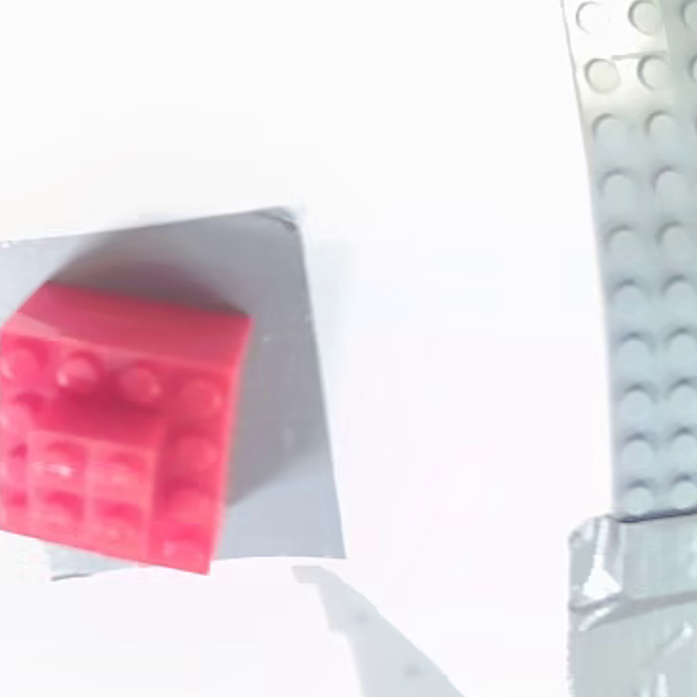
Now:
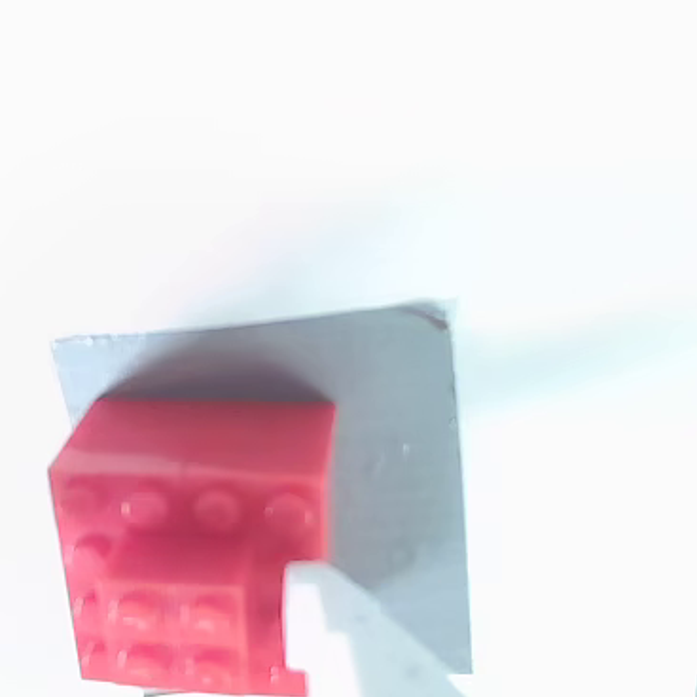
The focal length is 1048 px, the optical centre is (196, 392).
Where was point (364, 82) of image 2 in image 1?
[226, 16]
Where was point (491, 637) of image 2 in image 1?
[361, 521]
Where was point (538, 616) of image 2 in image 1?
[404, 502]
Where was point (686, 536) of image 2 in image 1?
[543, 427]
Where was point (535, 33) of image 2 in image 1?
out of view
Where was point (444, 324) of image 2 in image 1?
[293, 226]
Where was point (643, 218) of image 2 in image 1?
[479, 128]
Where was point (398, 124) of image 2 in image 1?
[255, 50]
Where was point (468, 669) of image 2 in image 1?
[342, 553]
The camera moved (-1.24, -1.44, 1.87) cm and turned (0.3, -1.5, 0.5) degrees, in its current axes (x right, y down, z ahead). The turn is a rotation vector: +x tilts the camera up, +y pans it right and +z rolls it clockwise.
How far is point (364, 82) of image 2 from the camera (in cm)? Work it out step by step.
In image 1: (226, 16)
Lens distortion: too large to triangulate
Depth ≈ 11.5 cm
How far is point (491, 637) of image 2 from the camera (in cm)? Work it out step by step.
In image 1: (361, 521)
Lens distortion: too large to triangulate
Depth ≈ 14.1 cm
